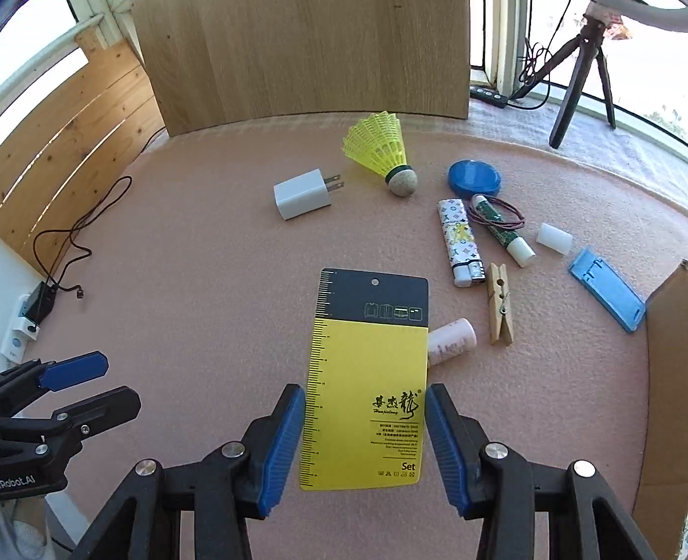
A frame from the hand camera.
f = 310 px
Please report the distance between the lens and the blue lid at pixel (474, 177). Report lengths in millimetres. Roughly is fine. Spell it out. two hundred forty-nine millimetres
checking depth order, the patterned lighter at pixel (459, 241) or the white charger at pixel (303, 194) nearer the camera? the patterned lighter
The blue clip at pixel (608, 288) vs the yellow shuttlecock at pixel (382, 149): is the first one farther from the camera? no
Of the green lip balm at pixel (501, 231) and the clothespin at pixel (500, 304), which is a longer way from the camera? the green lip balm
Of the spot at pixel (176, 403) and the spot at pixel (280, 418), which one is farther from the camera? the spot at pixel (176, 403)
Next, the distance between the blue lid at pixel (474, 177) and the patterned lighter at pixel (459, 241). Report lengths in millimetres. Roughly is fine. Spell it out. seventy-seven millimetres
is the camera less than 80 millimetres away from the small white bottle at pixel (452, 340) no
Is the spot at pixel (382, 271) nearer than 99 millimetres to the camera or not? no
